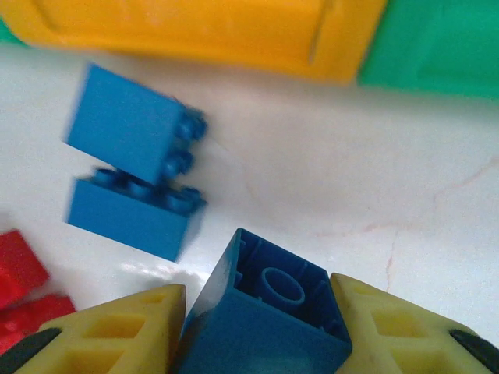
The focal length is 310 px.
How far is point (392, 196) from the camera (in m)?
0.137
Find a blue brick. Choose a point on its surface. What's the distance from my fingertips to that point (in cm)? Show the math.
Where the fingertips would meet: at (252, 296), depth: about 9.4 cm
Blue brick: at (136, 213), depth: about 11.7 cm
Ahead = object depth - fingertip depth = 11.7 - 9.4 = 2.3 cm
Right of the fingertips: about -4.4 cm
Down from the fingertips: about -2.3 cm
Total distance = sqrt(ahead^2 + right^2 + down^2) = sqrt(2.3^2 + (-4.4)^2 + (-2.3)^2) = 5.5 cm
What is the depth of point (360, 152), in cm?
13.5
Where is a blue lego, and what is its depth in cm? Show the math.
Position in the image: (141, 132)
Edges: (79, 105), (190, 153)
Size in pixels = sqrt((190 - 79)^2 + (153 - 105)^2) = 121 px
Actual size: about 4.5 cm
Depth = focal length * actual size / size in pixels = 310 * 4.5 / 121 = 11.5 cm
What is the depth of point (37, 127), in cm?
14.8
